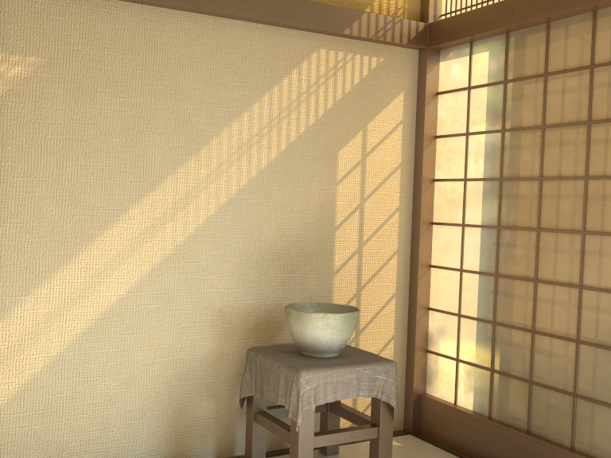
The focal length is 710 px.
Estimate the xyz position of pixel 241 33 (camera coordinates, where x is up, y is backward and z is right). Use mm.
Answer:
(982, -3541, -323)

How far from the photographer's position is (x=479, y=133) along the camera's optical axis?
3.83 m

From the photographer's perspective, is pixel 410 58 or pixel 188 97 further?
pixel 410 58

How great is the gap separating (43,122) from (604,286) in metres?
2.58

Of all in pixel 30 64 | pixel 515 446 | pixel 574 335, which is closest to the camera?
pixel 30 64

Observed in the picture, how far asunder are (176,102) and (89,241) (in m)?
0.78

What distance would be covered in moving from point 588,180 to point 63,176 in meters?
2.37

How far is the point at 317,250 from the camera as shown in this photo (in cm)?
384

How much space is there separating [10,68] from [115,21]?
0.53 metres

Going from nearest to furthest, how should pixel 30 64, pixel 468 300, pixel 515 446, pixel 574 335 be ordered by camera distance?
pixel 30 64, pixel 574 335, pixel 515 446, pixel 468 300

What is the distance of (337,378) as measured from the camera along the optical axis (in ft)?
10.3

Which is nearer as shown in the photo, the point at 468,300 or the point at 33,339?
the point at 33,339

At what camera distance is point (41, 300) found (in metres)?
3.10

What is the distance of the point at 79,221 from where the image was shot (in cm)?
317

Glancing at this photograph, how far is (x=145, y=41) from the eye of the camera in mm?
3288

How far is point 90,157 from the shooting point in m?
3.18

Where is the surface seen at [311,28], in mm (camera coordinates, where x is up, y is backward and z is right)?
(1041, -3669, 30)

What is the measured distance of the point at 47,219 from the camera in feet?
10.2

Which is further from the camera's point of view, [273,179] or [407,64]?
[407,64]

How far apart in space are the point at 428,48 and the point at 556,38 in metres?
0.82

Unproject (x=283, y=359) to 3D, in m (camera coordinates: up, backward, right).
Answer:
(-0.60, -3.26, -0.10)

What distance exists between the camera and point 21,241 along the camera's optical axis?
120 inches

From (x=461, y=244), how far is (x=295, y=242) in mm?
929
